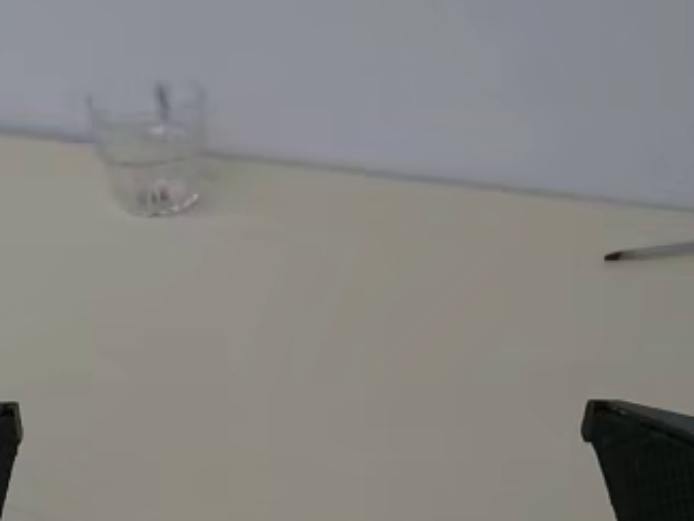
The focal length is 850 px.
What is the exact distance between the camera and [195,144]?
58.6 cm

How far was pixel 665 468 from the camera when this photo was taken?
0.09m

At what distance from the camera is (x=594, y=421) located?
103 millimetres

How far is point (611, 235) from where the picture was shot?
0.57 m

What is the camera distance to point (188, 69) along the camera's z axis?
2.102ft

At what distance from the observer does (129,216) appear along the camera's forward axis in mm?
576

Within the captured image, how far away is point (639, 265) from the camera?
542mm

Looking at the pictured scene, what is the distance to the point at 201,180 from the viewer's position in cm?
59.9

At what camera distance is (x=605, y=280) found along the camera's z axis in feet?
1.73
